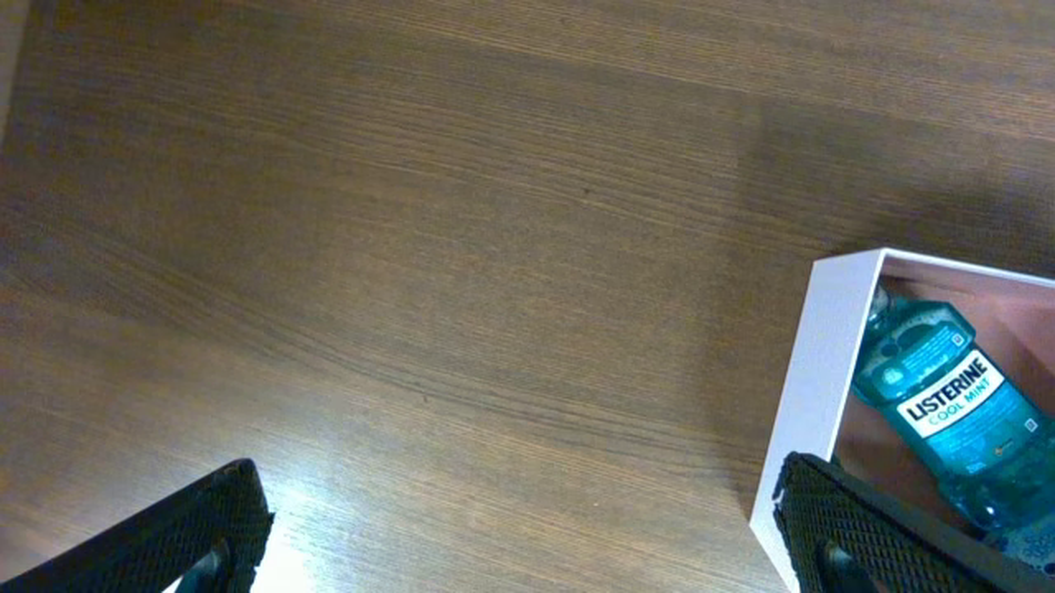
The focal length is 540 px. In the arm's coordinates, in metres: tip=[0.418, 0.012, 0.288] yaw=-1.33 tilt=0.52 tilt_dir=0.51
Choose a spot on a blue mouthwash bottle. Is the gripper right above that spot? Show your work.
Blue mouthwash bottle: at (932, 381)
Going straight down, the gripper lands at: (590, 360)
Offset right in the picture ≈ 0.207 m
Offset up in the picture ≈ -0.005 m
Picture right, in the arm's axes = (cos(yaw), sin(yaw)) = (cos(-1.33), sin(-1.33)) = (0.238, -0.971)
Picture up, in the arm's axes = (-sin(yaw), cos(yaw)) = (0.971, 0.238)
Move = offset right × picture right + offset up × picture up = 0.207 × (0.238, -0.971) + (-0.005) × (0.971, 0.238) = (0.044, -0.202) m
New position = tip + move = (0.418, 0.012) + (0.044, -0.202) = (0.462, -0.190) m
Distance to move = √(0.044² + (-0.202)²) = 0.207 m
Lined up (within 0.02 m)? 0.207 ≥ 0.02, so no
